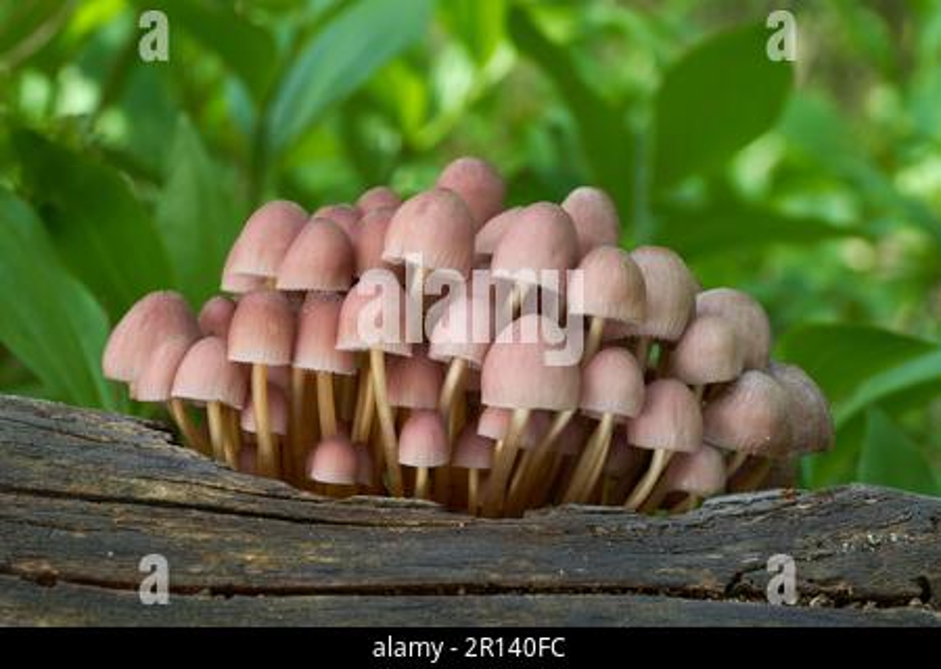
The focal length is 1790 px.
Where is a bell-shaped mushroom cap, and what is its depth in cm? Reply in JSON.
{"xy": [530, 368], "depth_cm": 35.3}
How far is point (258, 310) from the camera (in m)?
0.37
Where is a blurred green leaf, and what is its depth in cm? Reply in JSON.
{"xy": [737, 228], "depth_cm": 60.6}
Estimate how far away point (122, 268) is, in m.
0.46
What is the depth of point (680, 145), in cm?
57.0
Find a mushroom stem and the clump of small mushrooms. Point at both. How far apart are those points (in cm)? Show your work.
Mushroom stem: at (385, 423), depth ≈ 37.5 cm
Clump of small mushrooms: at (473, 358), depth ≈ 36.2 cm
Offset in the image plane ≈ 2.3 cm
Depth offset = 37.5 - 36.2 = 1.3 cm
Distance = sqrt(offset in the image plane^2 + depth offset^2) = sqrt(2.3^2 + 1.3^2) = 2.6 cm
